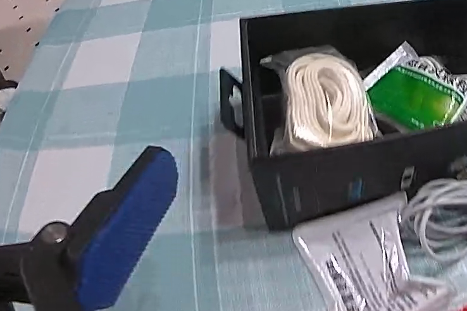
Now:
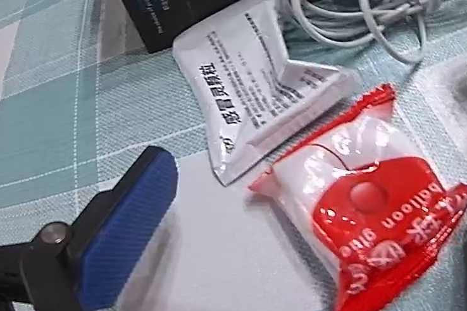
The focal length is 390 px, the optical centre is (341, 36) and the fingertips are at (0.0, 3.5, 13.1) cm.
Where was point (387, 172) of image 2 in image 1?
out of view
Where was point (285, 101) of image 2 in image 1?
[399, 302]
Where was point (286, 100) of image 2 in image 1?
[401, 302]
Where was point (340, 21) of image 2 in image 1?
[447, 235]
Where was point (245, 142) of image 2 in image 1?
out of view
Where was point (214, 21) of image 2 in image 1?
[338, 221]
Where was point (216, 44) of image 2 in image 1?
[340, 243]
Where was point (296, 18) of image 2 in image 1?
[417, 235]
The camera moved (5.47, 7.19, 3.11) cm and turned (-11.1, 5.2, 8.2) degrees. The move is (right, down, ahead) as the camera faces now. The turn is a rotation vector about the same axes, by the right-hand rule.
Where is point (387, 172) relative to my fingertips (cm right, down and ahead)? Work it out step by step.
In image 1: out of view, so can't triangulate
Estimated depth ≈ 12.4 cm
Right of the camera ≈ 1.6 cm
Down from the camera ≈ 4.5 cm
Offset = (right, down, depth) − fingertips = (1.6, 4.5, 12.4) − (0.0, 3.5, 13.1) = (1.6, 1.0, -0.7) cm
Between the fingers? yes
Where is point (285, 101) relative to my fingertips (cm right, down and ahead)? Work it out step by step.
In image 1: (399, 302)
Lens distortion: too large to triangulate
Estimated depth ≈ 16.3 cm
Right of the camera = (x − centre x) × depth / focal length = (285 − 341) × 16.3 / 390 = -2.3 cm
Down from the camera = (y − centre y) × depth / focal length = (101 − 36) × 16.3 / 390 = 2.7 cm
Offset = (right, down, depth) − fingertips = (-2.3, 2.7, 16.3) − (0.0, 3.5, 13.1) = (-2.3, -0.8, 3.2) cm
Between the fingers? no
